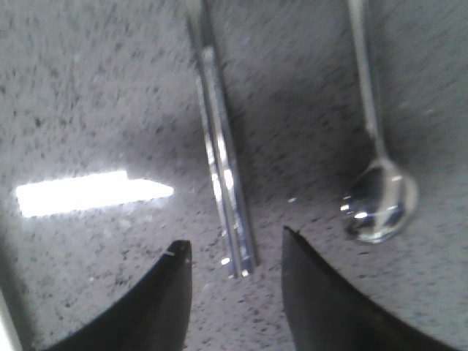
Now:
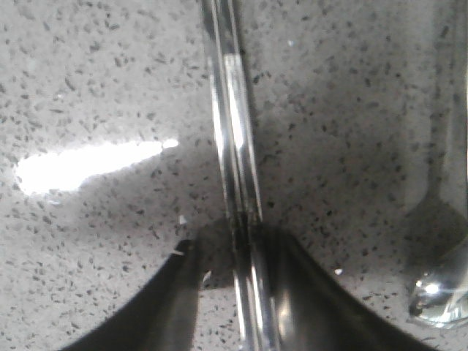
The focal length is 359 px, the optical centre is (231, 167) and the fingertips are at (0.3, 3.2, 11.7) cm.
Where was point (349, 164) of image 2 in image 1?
[291, 121]
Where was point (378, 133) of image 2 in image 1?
[308, 99]
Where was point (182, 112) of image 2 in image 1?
[176, 87]
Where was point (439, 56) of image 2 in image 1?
[343, 47]
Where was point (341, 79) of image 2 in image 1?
[280, 63]
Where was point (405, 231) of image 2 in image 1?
[335, 168]
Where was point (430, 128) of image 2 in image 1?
[343, 95]
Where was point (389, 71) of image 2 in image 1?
[310, 57]
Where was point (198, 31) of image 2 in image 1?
[185, 34]
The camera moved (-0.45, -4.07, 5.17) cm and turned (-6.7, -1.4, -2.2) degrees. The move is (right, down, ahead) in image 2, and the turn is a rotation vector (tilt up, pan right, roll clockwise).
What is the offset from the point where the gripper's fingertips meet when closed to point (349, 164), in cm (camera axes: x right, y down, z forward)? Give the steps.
Same point in image 1: (291, 121)
Lens distortion: small
With the camera's turn undone = (291, 121) rotated by (6.7, 1.4, 2.2) degrees = (304, 80)
Shift in y = 80 - 164 = -84 px
Pixels from centre = 80 - 167 = -87 px
Depth = (focal length * move down - pixels from centre * move ahead) / shift = (359 * (-4.07) - (-87) * 5.17) / (-84) = (-1461.13 - (-449.79)) / (-84) = -1011.34 / (-84) = 12.0 cm
Right of the camera = (x - centre x) * depth / focal length = (349 - 231) * 12.0 / 359 = 3.9 cm
Down from the camera = (y - centre y) * depth / focal length = (164 - 167) * 12.0 / 359 = -0.1 cm
From the fingertips = (right, down, depth) - fingertips = (3.9, -0.1, 12.0) - (0.3, 3.2, 11.7) = (3.6, -3.3, 0.3) cm
Between the fingers? no
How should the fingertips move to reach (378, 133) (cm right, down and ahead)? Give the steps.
Same point in image 1: (308, 99)
Lens distortion: small
With the camera's turn undone = (308, 99) rotated by (6.7, 1.4, 2.2) degrees = (323, 57)
Shift in y = 57 - 133 = -76 px
Pixels from centre = 57 - 167 = -110 px
Depth = (focal length * move down - pixels from centre * move ahead) / shift = (359 * (-4.07) - (-110) * 5.17) / (-76) = (-1461.13 - (-568.7)) / (-76) = -892.43 / (-76) = 11.7 cm
Right of the camera = (x - centre x) * depth / focal length = (378 - 231) * 11.7 / 359 = 4.8 cm
Down from the camera = (y - centre y) * depth / focal length = (133 - 167) * 11.7 / 359 = -1.1 cm
From the fingertips = (right, down, depth) - fingertips = (4.8, -1.1, 11.7) - (0.3, 3.2, 11.7) = (4.5, -4.3, 0.0) cm
Between the fingers? no
